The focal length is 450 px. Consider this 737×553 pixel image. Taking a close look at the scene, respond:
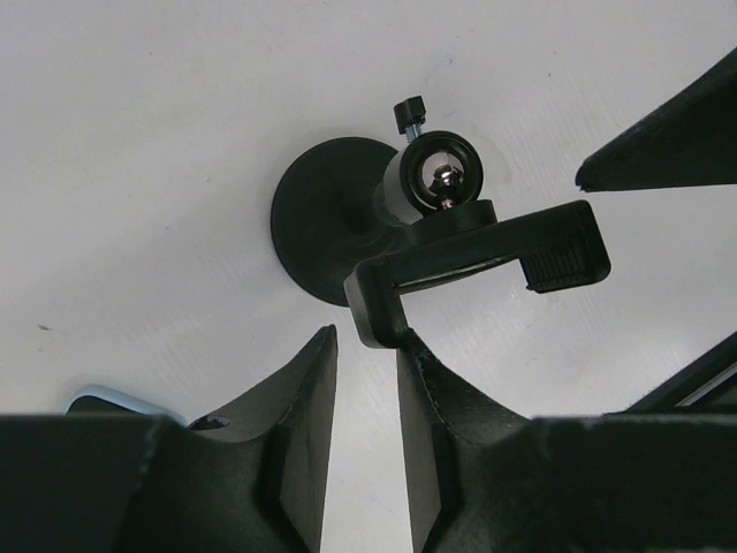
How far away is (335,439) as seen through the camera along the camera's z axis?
31.4 centimetres

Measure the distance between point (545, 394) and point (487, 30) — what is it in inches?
10.69

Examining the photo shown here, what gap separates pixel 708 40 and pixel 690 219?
141 mm

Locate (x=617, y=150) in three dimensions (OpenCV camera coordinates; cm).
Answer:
(8.1, -4.4, 14.8)

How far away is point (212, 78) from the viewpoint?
0.29 m

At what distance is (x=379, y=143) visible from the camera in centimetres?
29.9

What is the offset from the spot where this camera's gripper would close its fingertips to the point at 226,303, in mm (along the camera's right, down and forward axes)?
(-93, -4, 146)

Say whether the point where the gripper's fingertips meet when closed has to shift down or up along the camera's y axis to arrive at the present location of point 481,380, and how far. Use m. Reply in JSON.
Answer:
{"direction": "down", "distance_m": 0.054}

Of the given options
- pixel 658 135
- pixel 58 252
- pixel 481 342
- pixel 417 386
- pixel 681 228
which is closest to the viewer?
pixel 417 386

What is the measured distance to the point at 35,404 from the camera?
276 millimetres

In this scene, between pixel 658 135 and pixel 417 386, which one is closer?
pixel 417 386

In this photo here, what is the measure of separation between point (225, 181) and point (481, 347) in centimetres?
21.3

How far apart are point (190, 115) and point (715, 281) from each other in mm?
422

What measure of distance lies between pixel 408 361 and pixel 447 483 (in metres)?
0.06

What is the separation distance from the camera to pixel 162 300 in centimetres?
28.8

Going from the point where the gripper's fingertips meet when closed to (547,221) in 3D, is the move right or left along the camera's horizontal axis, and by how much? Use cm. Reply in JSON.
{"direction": "right", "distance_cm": 5.3}

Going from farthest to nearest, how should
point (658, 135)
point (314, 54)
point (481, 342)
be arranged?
point (481, 342), point (314, 54), point (658, 135)

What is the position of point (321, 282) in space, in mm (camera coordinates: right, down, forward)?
(-33, -1, 301)

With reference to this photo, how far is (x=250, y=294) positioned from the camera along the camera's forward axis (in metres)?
0.30

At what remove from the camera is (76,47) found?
271mm

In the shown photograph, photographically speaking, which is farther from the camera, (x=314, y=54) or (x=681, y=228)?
(x=681, y=228)

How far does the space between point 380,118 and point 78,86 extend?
18.8 centimetres

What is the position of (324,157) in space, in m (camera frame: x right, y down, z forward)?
(-0.031, -0.083, 0.297)

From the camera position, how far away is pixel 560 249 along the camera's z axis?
135 millimetres

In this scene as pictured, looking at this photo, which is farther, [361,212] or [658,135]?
[361,212]

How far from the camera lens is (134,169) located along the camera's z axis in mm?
280

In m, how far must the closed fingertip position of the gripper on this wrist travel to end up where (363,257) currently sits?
0.16
